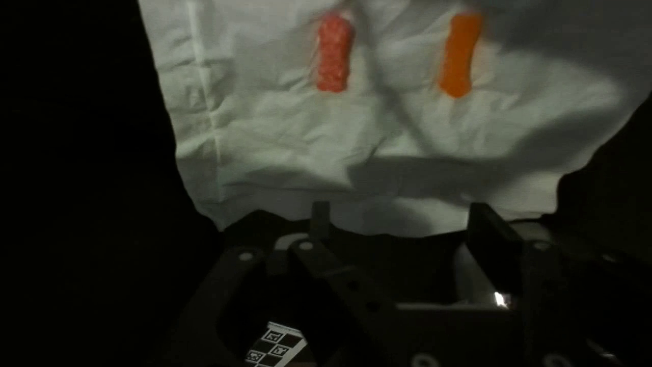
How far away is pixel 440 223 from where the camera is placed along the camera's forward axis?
0.221 m

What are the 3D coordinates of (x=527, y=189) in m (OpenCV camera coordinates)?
(0.107, 0.002, 0.201)

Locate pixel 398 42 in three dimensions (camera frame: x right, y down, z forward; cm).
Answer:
(2.7, -5.5, 14.4)

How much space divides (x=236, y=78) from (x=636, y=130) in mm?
181

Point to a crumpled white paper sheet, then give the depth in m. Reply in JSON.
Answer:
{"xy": [275, 116], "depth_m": 0.172}

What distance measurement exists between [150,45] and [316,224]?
98 mm

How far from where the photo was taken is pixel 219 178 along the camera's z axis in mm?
205

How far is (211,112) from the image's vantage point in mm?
172

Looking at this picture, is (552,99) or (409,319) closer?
(409,319)

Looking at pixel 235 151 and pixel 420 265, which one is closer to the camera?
pixel 235 151

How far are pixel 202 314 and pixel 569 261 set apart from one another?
11.2cm

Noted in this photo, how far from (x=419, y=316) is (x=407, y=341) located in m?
0.017

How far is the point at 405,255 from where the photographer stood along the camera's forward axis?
0.247m

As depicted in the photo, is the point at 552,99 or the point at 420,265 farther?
the point at 420,265

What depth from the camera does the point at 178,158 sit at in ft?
0.637

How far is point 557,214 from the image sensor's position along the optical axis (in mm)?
217

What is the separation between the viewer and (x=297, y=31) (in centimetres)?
14.0

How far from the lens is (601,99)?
0.159 meters
